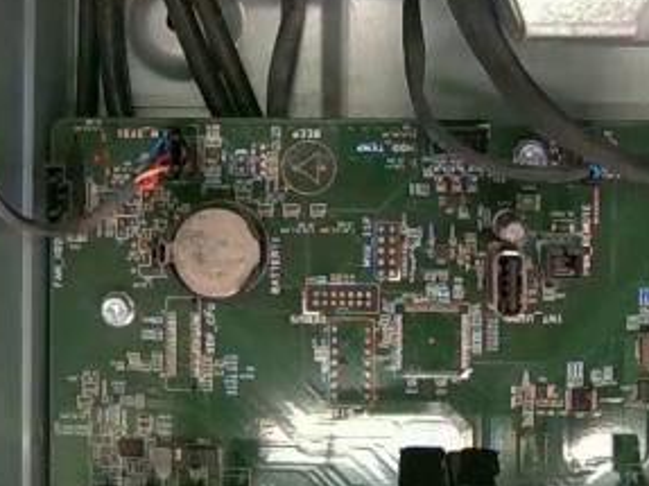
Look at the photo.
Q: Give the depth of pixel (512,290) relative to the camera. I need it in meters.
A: roughly 0.193 m
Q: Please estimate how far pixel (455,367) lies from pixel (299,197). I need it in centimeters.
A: roughly 5.3 cm
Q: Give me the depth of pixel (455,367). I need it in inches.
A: roughly 8.2 in
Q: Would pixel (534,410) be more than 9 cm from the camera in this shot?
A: yes
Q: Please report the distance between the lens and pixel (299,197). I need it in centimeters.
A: roughly 20.7 cm
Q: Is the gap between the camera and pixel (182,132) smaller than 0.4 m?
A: yes
